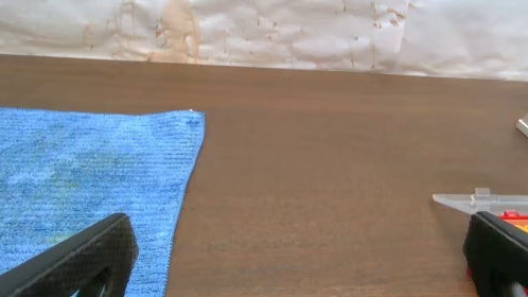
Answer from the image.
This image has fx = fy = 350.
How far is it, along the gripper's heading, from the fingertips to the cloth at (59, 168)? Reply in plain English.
Around 19.3 centimetres forward.
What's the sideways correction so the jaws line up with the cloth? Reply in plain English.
Estimate: 24.6 centimetres left.
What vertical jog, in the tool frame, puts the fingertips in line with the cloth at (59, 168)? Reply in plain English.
Move 13.4 centimetres down.
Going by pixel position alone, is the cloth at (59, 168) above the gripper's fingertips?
Yes.
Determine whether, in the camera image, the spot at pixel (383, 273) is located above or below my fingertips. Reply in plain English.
In the camera image, the spot at pixel (383, 273) is below the fingertips.
